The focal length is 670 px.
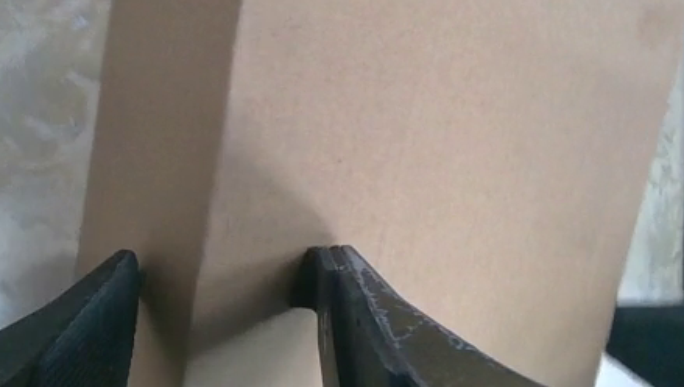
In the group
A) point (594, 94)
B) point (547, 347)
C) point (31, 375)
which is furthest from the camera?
point (547, 347)

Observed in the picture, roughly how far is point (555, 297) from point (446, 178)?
3.07 inches

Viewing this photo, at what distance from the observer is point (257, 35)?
0.407ft

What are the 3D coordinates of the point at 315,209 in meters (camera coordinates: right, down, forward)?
(-0.006, 0.003, 0.145)

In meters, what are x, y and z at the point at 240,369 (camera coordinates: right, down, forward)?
(-0.022, 0.037, 0.143)

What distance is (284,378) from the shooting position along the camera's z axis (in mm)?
152

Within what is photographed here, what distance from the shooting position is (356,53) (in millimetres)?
141

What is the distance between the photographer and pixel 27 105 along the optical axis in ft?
0.500

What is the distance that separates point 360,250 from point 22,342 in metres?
0.085

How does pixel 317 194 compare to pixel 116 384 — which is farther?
pixel 317 194

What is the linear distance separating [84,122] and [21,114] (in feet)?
0.055

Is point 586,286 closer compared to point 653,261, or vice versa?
point 586,286

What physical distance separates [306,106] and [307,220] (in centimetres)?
2.5

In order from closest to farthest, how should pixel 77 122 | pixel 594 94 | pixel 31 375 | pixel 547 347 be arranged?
pixel 31 375, pixel 77 122, pixel 594 94, pixel 547 347

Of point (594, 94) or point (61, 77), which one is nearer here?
point (61, 77)

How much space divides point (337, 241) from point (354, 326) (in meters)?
0.044

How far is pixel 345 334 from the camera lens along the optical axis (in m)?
0.116

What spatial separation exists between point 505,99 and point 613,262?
0.098 m

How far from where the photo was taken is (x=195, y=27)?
13.1cm

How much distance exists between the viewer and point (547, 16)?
182 mm

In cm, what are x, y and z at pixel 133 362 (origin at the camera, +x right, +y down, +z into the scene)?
(-4.6, 3.7, 14.4)

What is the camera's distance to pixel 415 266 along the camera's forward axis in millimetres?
173

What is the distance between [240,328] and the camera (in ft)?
0.458
